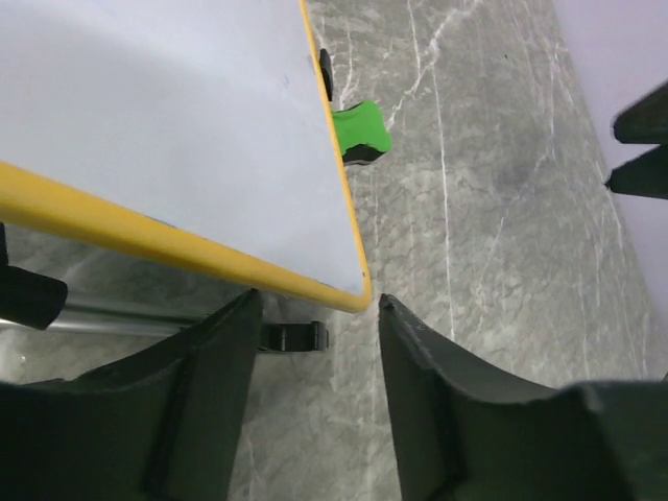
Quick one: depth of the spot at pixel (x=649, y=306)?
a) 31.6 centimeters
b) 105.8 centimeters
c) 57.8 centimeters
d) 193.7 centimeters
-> c) 57.8 centimeters
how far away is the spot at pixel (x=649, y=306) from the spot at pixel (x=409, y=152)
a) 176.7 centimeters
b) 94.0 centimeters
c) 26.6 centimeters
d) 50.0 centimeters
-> d) 50.0 centimeters
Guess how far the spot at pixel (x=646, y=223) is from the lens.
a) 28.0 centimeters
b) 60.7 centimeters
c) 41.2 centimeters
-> b) 60.7 centimeters
